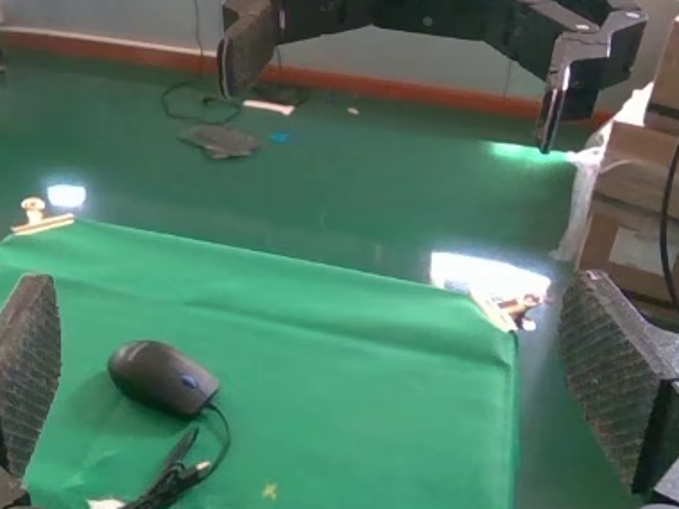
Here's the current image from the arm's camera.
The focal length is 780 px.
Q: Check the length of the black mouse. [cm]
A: 9.6 cm.
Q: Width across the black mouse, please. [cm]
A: 5.6 cm.
